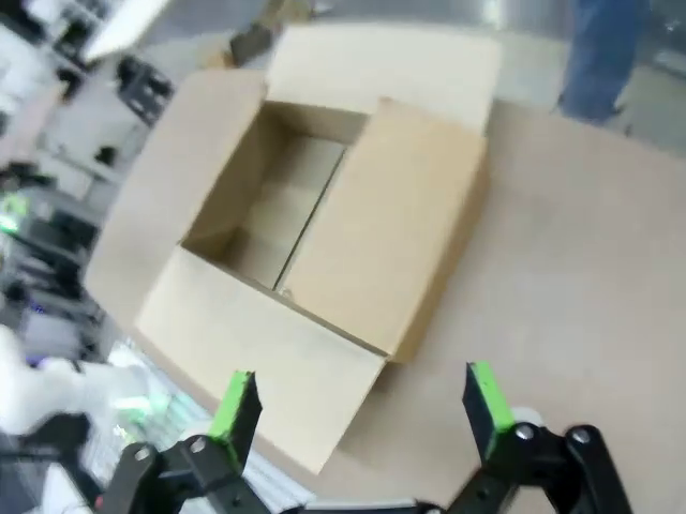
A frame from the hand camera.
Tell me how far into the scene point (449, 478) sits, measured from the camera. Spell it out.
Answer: Fifteen inches
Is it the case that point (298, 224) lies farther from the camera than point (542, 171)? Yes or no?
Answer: Yes
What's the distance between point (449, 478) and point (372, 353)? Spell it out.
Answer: Seven inches
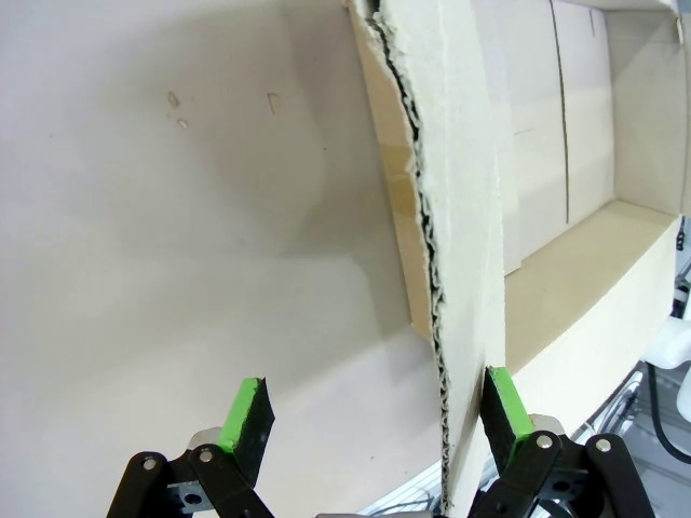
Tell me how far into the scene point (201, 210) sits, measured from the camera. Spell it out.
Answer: Eight inches
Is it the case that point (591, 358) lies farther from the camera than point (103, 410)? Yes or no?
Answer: Yes
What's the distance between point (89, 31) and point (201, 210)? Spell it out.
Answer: Five inches
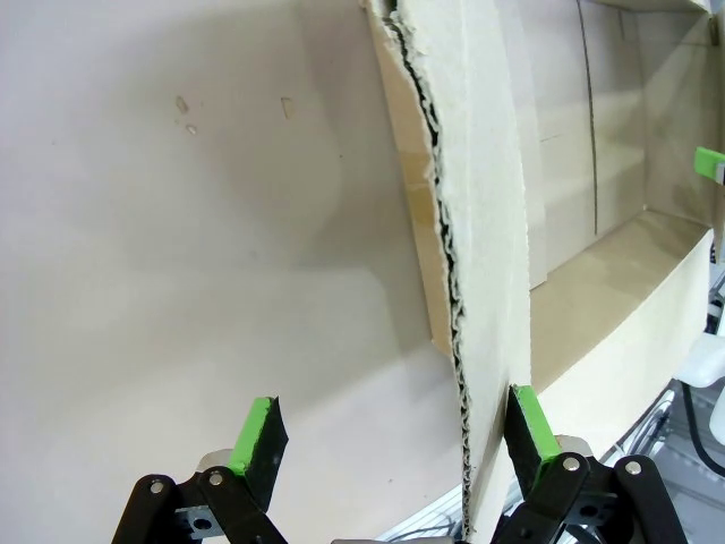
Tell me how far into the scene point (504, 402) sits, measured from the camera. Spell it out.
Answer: Five inches
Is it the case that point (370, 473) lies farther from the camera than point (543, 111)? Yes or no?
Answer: Yes
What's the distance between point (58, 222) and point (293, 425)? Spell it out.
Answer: Eight inches
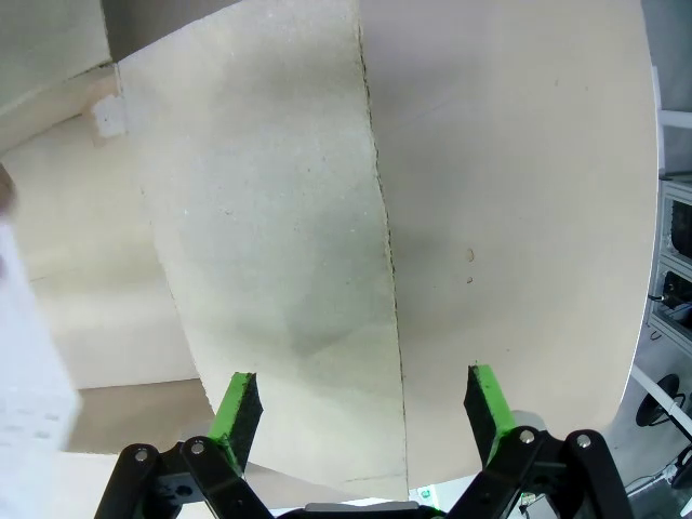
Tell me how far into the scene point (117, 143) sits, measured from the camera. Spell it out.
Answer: Eleven inches
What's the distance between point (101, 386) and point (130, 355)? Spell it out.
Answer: Three inches
